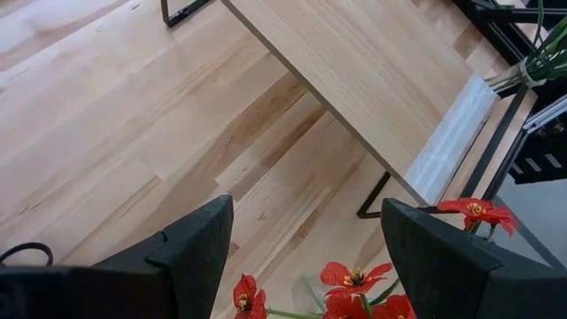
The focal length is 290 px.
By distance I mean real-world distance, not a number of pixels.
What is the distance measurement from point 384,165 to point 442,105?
113 millimetres

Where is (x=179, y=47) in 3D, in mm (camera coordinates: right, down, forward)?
(-151, -163, 407)

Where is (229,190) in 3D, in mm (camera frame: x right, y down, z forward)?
(-74, 38, 387)

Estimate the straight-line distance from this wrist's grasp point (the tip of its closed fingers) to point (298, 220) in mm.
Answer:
303

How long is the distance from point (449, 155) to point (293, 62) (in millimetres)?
204

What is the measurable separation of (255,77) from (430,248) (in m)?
0.39

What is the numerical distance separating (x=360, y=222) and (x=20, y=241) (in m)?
0.42

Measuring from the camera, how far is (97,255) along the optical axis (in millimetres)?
326

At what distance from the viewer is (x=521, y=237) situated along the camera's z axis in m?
1.62

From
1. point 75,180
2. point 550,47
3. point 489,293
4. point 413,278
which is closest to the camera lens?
point 489,293

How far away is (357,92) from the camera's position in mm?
303

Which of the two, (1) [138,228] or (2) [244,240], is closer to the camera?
(1) [138,228]

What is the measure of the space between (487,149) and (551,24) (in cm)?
44.5

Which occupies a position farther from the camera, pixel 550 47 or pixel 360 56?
pixel 550 47

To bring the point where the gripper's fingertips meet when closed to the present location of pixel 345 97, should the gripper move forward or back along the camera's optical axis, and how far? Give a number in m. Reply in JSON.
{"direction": "forward", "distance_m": 0.187}

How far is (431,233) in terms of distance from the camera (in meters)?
0.08

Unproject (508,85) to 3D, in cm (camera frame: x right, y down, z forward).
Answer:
(29.6, -10.2, 37.7)

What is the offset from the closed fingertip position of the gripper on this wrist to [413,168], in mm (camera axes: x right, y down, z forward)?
(126, -12, 195)

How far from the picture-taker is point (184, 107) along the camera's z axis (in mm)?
392

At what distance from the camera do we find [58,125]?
0.34m

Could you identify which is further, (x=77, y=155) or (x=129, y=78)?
(x=129, y=78)

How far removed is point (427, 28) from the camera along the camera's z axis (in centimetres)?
35.6

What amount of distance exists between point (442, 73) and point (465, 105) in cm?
4.8

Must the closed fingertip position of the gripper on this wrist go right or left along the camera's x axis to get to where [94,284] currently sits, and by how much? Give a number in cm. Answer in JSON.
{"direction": "left", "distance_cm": 3.6}

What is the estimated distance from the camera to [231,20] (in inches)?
17.31

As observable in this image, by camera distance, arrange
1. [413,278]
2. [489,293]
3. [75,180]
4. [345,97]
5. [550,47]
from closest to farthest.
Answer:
[489,293]
[413,278]
[345,97]
[75,180]
[550,47]

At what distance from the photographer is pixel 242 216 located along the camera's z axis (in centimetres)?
38.4
